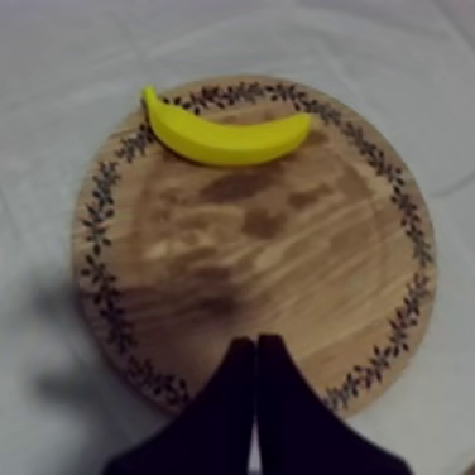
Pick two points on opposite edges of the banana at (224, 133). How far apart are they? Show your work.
Physical span ~ 12.7 cm
Edge pixels: (149, 120), (299, 146)
Span in pixels = sqrt((299 - 149)**2 + (146 - 120)**2) = 152 px
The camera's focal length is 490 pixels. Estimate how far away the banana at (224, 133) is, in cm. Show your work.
Distance from the camera = focal length * physical span / span in pixels = 490 * 12.7 / 152 = 40.9 cm
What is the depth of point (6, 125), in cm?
37.1
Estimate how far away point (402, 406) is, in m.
0.395
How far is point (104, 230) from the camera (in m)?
0.364
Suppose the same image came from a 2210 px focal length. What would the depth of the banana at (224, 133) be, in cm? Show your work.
Distance from the camera = focal length * physical span / span in pixels = 2210 * 12.7 / 152 = 184.7 cm
